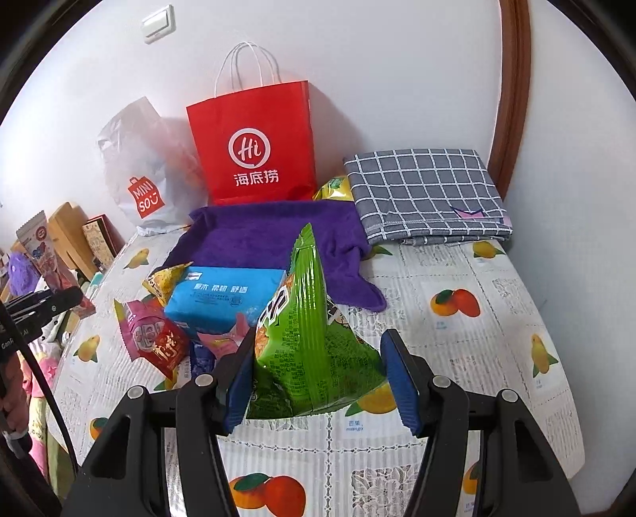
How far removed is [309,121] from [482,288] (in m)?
0.412

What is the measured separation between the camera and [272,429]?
21.4cm

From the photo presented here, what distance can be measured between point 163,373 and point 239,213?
355 mm

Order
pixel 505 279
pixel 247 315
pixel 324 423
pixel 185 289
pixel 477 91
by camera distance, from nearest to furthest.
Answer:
pixel 324 423 → pixel 247 315 → pixel 185 289 → pixel 505 279 → pixel 477 91

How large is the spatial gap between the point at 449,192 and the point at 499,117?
0.871ft

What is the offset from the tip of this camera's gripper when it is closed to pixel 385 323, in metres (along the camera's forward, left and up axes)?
(0.175, -0.079, -0.032)

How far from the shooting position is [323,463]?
0.612 feet

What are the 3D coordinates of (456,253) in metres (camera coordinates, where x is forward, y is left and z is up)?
(0.391, -0.237, 0.029)

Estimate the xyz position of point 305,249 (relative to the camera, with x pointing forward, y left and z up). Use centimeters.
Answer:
(9.3, 0.7, 0.8)

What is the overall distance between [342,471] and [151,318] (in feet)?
0.945

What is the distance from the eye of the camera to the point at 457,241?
40.8cm

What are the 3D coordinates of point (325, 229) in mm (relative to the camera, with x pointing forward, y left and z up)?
(444, -4, 75)

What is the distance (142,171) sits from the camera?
376mm

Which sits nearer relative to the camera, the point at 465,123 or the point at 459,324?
the point at 459,324

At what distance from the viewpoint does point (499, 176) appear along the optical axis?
48.2 cm

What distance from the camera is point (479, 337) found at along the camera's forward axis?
0.272m

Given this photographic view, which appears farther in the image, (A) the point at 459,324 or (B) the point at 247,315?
(A) the point at 459,324

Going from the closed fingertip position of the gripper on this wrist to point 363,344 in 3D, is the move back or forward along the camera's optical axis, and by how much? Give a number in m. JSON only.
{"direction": "back", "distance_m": 0.031}

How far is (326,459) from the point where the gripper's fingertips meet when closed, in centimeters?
16.2

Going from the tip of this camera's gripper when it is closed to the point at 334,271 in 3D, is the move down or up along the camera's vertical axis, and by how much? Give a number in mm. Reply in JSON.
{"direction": "up", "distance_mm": 36}

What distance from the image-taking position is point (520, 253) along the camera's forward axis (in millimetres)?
466

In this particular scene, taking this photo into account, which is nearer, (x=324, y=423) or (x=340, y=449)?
(x=340, y=449)

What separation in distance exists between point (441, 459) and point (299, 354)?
0.059 meters

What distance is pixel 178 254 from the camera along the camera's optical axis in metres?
0.395

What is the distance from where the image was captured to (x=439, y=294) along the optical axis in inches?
12.96

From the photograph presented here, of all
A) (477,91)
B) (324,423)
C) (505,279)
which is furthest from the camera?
(477,91)

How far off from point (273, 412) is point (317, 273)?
0.061 m
